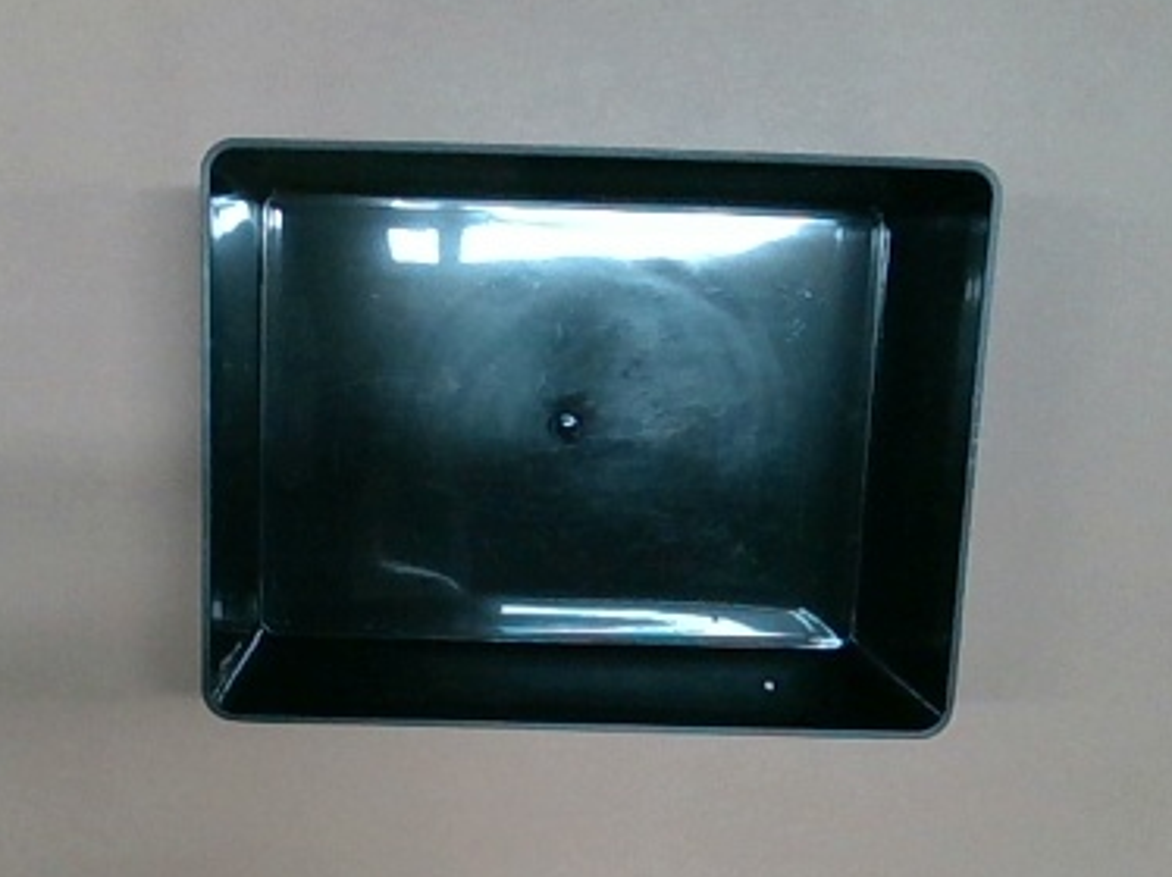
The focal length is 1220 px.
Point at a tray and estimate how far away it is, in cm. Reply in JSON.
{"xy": [590, 440], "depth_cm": 60.2}
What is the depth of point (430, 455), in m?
0.604
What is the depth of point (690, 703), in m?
0.543
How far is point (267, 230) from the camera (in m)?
0.586
